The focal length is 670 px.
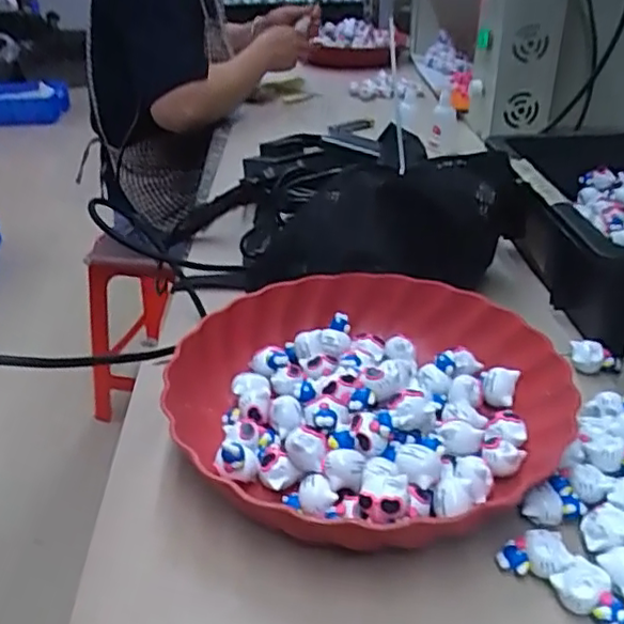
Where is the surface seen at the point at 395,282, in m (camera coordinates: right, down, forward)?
(0.066, -0.023, 0.522)

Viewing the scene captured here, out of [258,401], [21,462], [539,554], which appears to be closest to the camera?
[539,554]

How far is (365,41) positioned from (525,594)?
70.74 inches

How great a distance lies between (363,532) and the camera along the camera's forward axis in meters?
0.31

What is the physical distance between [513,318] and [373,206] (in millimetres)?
191

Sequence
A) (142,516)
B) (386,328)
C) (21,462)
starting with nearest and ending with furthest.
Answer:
(142,516) < (386,328) < (21,462)

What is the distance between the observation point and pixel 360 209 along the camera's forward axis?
618 millimetres

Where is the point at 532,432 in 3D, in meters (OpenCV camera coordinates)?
(0.137, 0.075, 0.414)

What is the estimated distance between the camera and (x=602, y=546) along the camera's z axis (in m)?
0.34

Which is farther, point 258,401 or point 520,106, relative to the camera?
point 520,106

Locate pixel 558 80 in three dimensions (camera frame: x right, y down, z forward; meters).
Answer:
(0.375, -0.352, 1.012)

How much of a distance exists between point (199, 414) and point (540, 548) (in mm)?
220

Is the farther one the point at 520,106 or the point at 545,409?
the point at 520,106

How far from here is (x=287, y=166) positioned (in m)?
0.78

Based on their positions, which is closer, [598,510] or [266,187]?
[598,510]

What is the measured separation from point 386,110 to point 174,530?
1152mm

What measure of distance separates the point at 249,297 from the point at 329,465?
0.581 feet

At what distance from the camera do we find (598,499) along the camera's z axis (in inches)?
14.41

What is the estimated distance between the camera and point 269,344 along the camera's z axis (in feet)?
1.59

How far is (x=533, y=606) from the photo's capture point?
330 mm

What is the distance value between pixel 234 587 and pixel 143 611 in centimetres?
4.6

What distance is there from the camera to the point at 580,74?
101.4 cm

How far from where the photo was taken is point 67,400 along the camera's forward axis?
181.3cm
